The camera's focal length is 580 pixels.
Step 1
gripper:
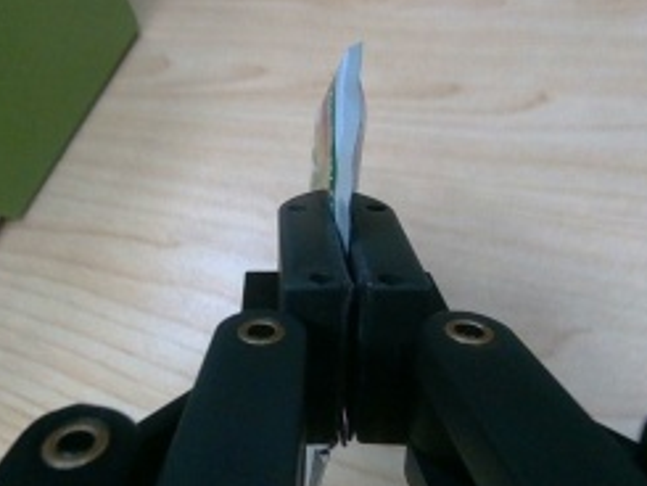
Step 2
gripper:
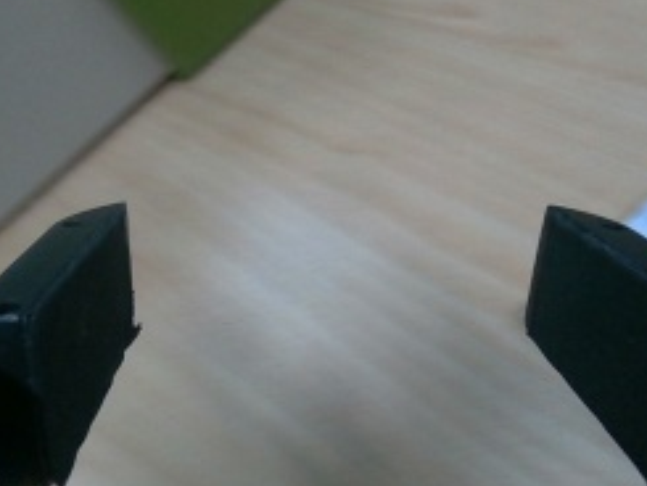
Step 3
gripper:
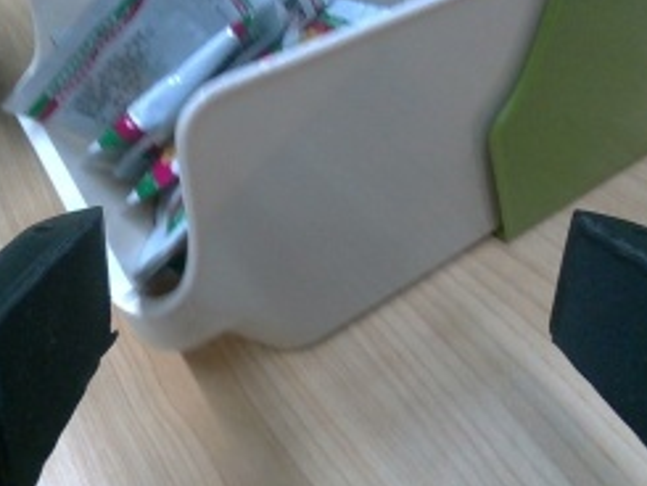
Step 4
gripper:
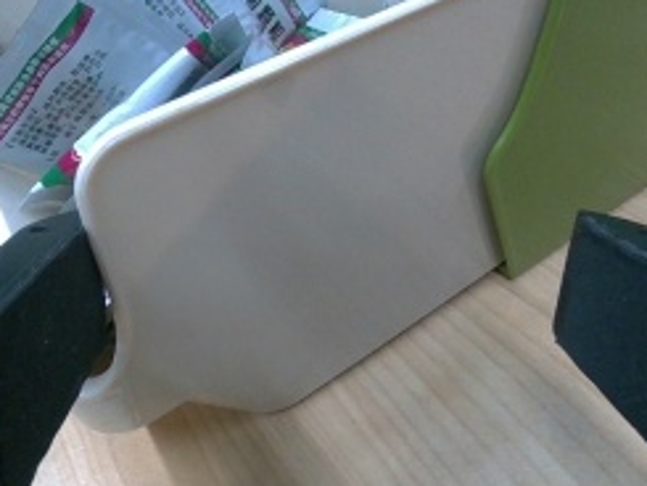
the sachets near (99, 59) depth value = 0.170 m
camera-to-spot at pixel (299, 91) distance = 0.087 m
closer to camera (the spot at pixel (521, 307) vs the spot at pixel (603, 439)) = the spot at pixel (603, 439)
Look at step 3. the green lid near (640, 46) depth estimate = 0.190 m
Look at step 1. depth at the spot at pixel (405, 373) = 0.083 m
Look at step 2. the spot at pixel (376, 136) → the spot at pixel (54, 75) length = 0.107 m
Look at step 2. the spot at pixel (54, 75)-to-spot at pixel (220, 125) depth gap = 0.040 m
